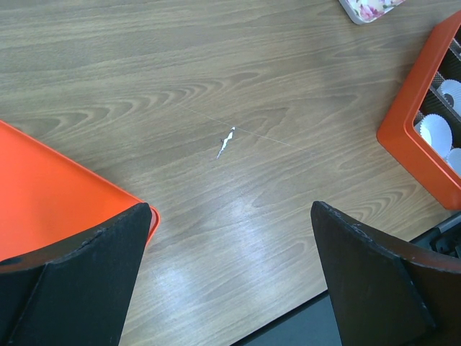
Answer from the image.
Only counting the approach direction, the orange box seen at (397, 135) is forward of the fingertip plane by 22.5 cm.
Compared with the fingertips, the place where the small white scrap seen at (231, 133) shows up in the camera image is higher.
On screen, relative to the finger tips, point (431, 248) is lower.
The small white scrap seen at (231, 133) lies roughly 22.1 cm from the fingertips.
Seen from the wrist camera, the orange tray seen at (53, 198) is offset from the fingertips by 17.7 cm left.
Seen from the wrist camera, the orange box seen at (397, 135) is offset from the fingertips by 24.6 cm right.
